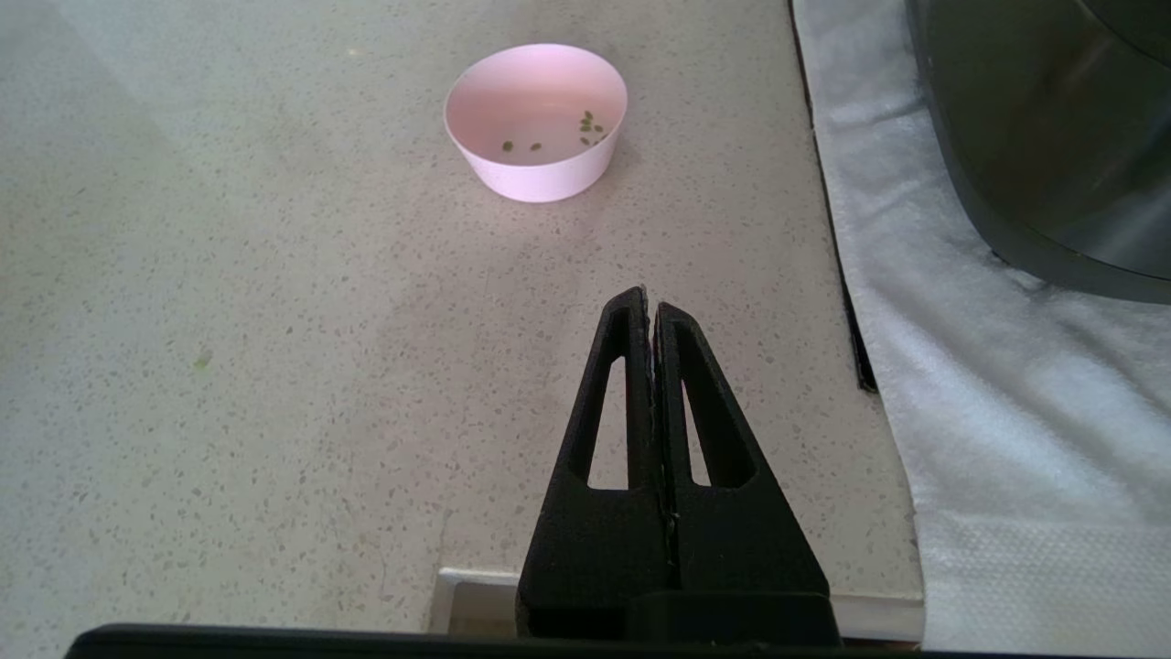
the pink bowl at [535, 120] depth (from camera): 44.8 centimetres
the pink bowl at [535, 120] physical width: 12.2 centimetres
